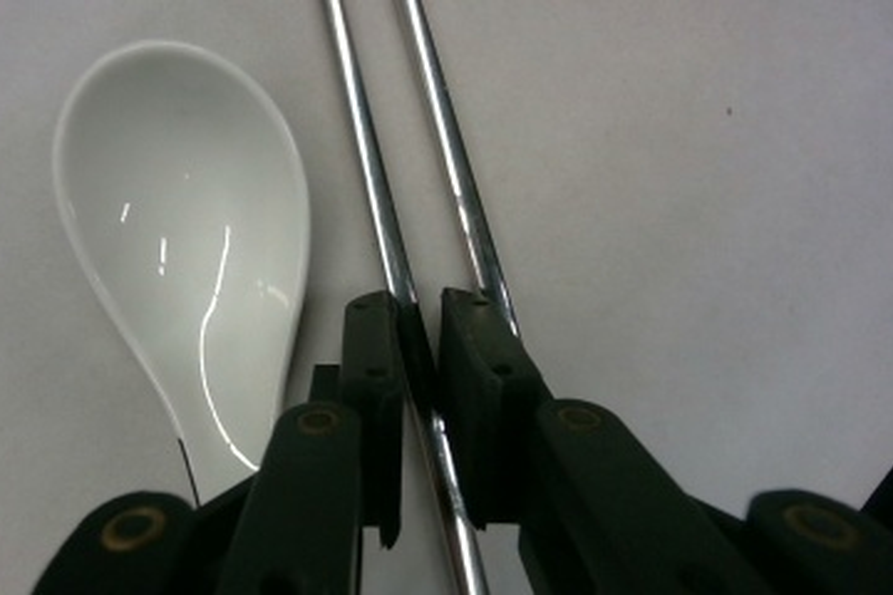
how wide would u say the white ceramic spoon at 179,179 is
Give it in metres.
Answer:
0.044 m
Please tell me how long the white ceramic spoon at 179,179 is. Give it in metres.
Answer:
0.066 m
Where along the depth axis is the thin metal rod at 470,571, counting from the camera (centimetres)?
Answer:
11.1 cm
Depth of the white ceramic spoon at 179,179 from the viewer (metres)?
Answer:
0.100 m
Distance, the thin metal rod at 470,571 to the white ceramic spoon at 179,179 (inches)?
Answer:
3.8 in
